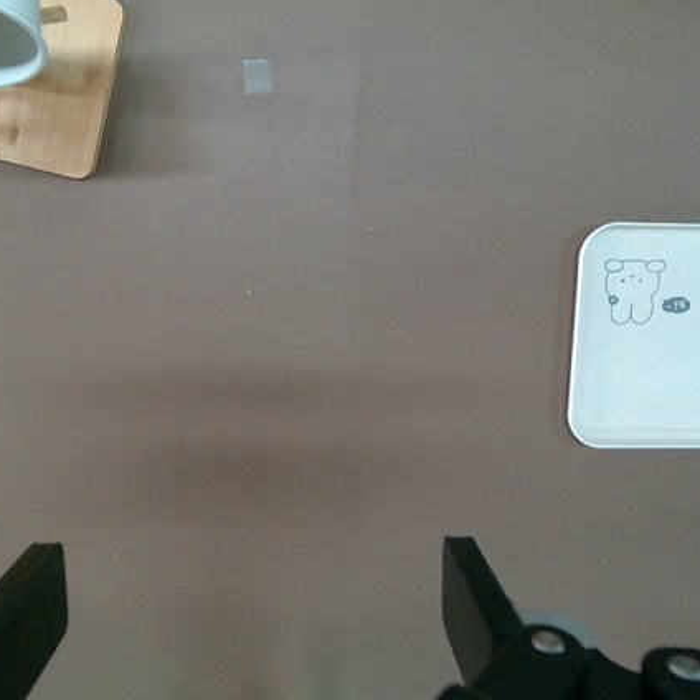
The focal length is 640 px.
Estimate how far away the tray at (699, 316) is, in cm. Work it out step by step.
Actual span ≈ 21.8 cm
Edges: (695, 225), (695, 446)
Span in pixels = 446 − 225 = 221 px
Distance = focal length × actual span ÷ span in pixels = 640 × 21.8 ÷ 221 = 63.1 cm
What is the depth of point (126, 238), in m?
0.594
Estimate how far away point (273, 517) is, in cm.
63.3
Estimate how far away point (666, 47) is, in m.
0.582
